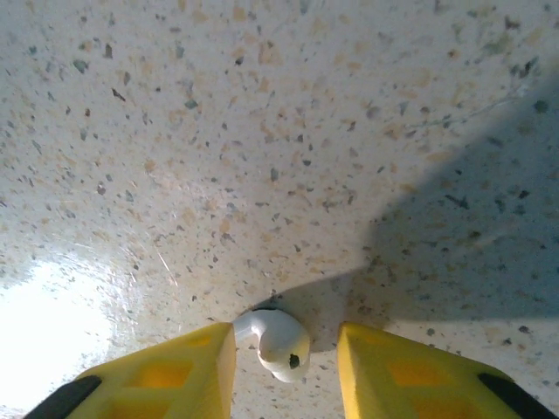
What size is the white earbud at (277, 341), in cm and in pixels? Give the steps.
Real size: about 2.4 cm
Edges: (247, 313), (308, 369)
Apparent size = sqrt((308 - 247)^2 + (369 - 313)^2) = 83 px
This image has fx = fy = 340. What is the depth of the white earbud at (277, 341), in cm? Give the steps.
Distance = focal length * real size / apparent size = 340 * 2.4 / 83 = 9.8 cm
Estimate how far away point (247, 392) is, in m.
0.123
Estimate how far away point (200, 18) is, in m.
0.073
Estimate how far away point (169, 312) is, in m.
0.117
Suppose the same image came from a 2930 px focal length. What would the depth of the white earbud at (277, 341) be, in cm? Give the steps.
Distance = focal length * real size / apparent size = 2930 * 2.4 / 83 = 84.7 cm
